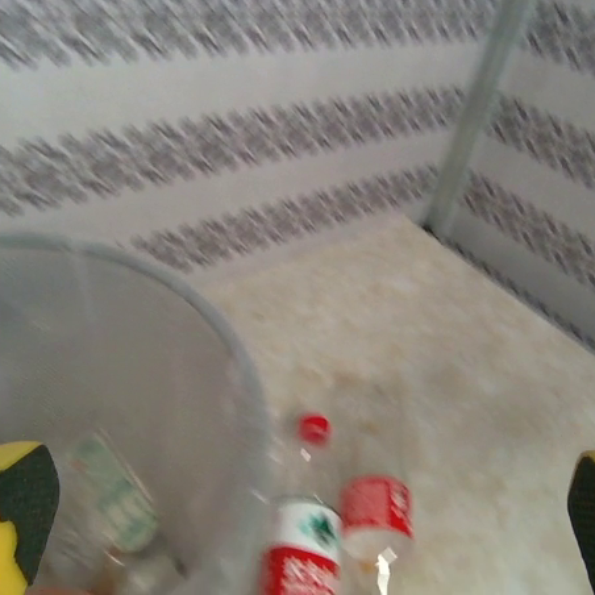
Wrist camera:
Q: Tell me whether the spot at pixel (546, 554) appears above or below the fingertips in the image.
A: below
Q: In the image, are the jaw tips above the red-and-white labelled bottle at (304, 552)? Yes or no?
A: yes
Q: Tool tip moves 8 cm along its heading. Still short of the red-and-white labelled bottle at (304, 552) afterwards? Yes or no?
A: yes
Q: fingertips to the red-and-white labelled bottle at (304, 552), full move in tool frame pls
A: left 0.5 cm, down 28.5 cm, forward 19.4 cm
